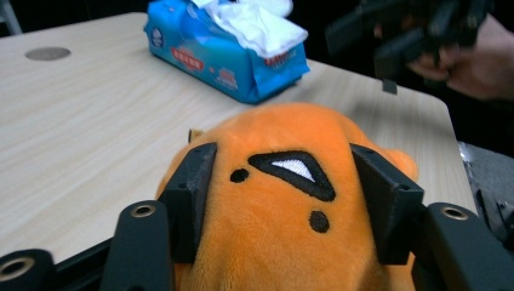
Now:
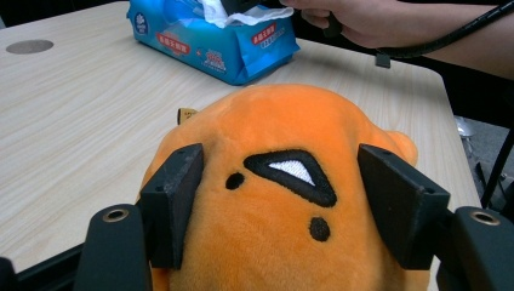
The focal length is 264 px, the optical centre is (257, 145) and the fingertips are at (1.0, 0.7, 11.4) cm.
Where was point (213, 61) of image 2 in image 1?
[226, 78]
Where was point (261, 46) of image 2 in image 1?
[273, 67]
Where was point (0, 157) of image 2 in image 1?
[15, 163]
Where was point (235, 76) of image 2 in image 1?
[246, 95]
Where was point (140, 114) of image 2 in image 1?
[151, 128]
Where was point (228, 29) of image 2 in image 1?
[242, 50]
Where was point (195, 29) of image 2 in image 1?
[210, 47]
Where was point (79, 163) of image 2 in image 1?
[91, 173]
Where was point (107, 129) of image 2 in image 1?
[119, 141]
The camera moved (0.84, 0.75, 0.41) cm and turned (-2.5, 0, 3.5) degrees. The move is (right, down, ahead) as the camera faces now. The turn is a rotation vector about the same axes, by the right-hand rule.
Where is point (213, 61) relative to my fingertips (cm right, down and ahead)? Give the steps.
Match in image 1: (226, 78)
Lens distortion: small
Corrected for the turn = (226, 78) rotated by (2.5, 0, -3.5) degrees = (221, 68)
Parallax in x = 221 − 213 = 8 px, too small to triangulate
Depth ≈ 29.7 cm
Right of the camera ≈ -4.9 cm
Down from the camera ≈ -9.6 cm
From the fingertips = (right, down, depth) − fingertips = (-4.9, -9.6, 29.7) − (1.0, 0.7, 11.4) = (-5.9, -10.3, 18.3) cm
Is that point where the fingertips would close? no
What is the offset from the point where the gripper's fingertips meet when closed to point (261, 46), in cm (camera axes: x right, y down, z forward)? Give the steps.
Match in image 1: (273, 67)
Lens distortion: small
Corrected for the turn = (273, 67) rotated by (2.5, 0, -3.5) degrees = (268, 53)
Parallax in x = 268 − 261 = 7 px, too small to triangulate
Depth ≈ 29.6 cm
Right of the camera = (x − centre x) × depth ÷ focal length = (261 − 257) × 29.6 ÷ 264 = 0.4 cm
Down from the camera = (y − centre y) × depth ÷ focal length = (46 − 145) × 29.6 ÷ 264 = -11.1 cm
From the fingertips = (right, down, depth) − fingertips = (0.4, -11.1, 29.6) − (1.0, 0.7, 11.4) = (-0.6, -11.8, 18.2) cm
Is that point where the fingertips would close? no
